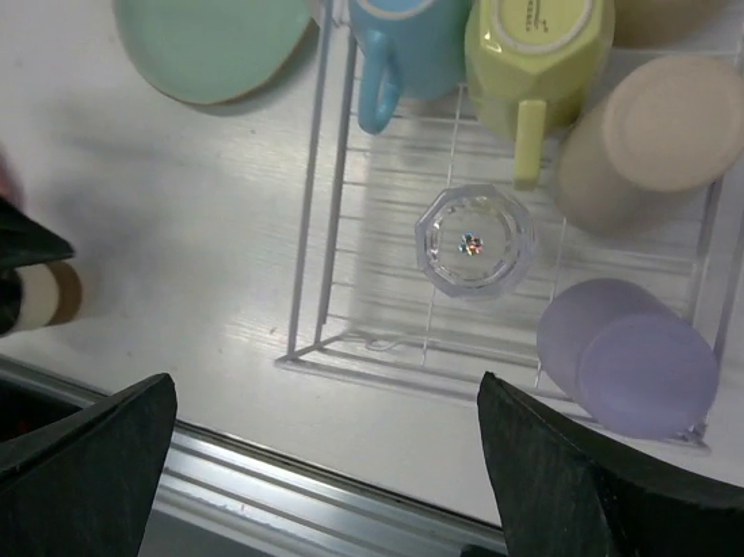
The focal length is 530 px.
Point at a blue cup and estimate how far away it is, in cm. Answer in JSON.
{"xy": [411, 39], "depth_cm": 30.5}
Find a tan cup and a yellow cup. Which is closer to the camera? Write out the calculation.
Tan cup: pixel (674, 128), depth ~ 23.3 cm
Yellow cup: pixel (535, 53), depth ~ 26.4 cm
Depths: 23.3 < 26.4
Closer: tan cup
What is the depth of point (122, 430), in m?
0.116
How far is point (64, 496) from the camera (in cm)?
9.3
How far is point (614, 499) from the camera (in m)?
0.074
